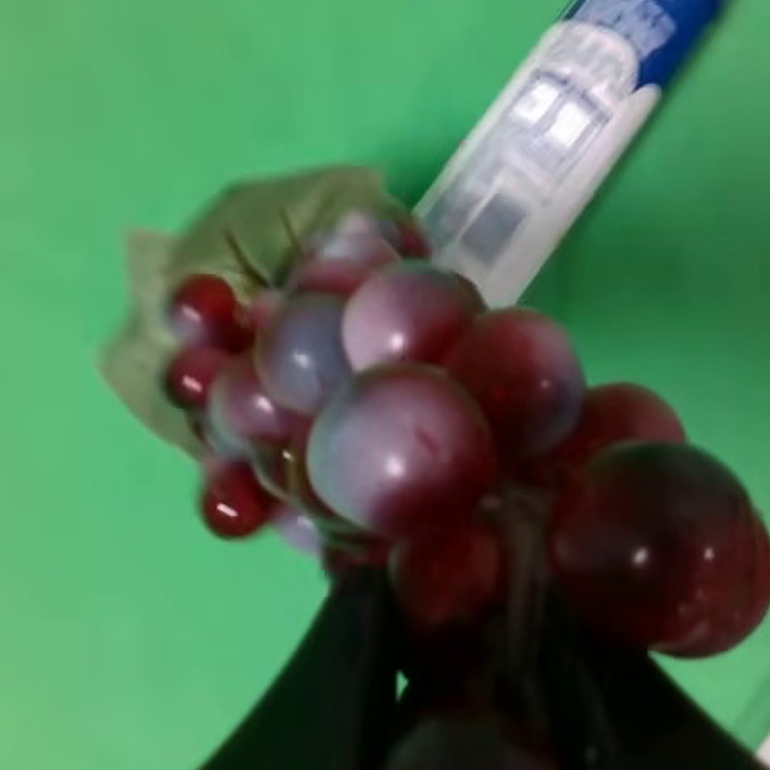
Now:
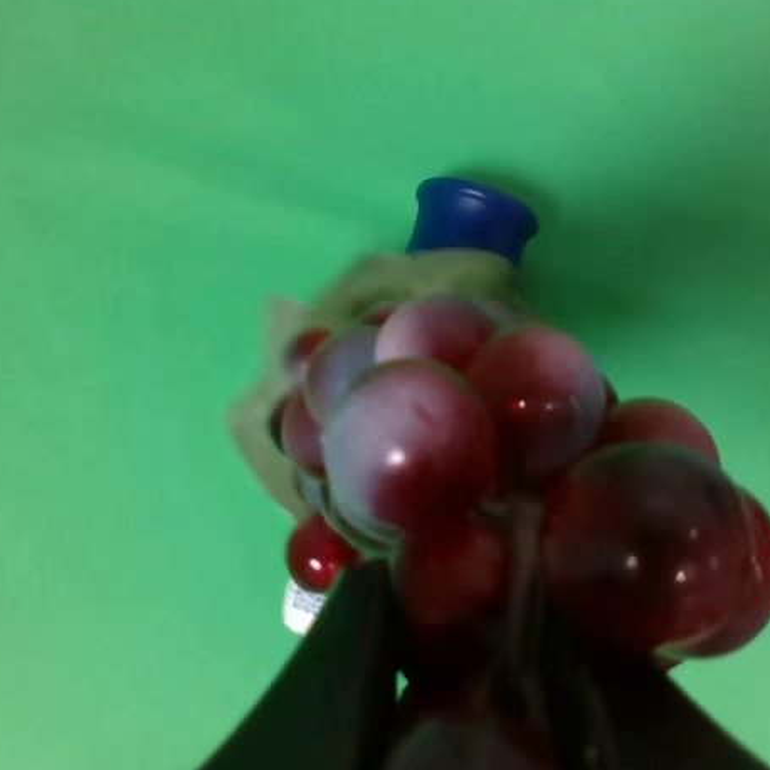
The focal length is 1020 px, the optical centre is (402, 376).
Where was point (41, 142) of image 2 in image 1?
out of view
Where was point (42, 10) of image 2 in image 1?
out of view
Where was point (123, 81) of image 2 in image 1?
out of view
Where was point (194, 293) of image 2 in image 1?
out of view
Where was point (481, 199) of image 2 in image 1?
out of view
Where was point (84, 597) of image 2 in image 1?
[185, 184]
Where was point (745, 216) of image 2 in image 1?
out of view
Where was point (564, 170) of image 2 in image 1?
out of view
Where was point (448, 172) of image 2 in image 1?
out of view
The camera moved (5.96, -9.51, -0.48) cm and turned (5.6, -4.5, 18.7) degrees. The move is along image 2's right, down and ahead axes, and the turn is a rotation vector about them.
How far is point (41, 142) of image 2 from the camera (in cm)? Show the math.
Match in image 1: out of view, so can't triangulate
Depth ≈ 41.4 cm
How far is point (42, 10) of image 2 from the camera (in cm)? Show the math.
Match in image 1: out of view, so can't triangulate
Depth ≈ 41.8 cm
